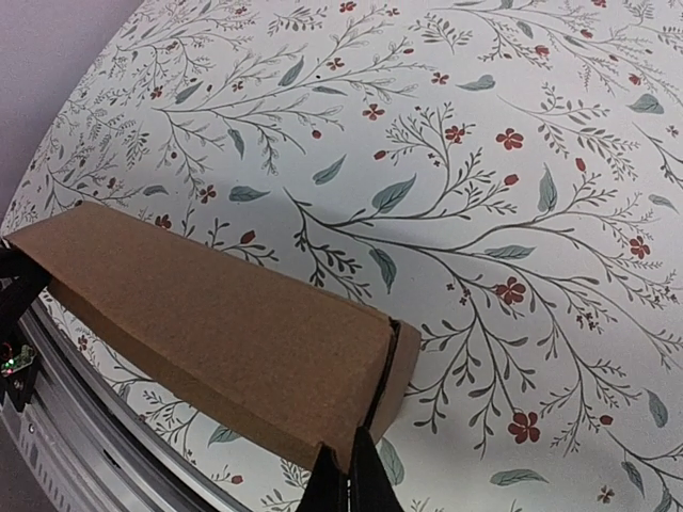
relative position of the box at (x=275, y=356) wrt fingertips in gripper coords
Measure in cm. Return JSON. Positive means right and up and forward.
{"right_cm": -2.0, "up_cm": 1.8, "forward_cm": 1.7}
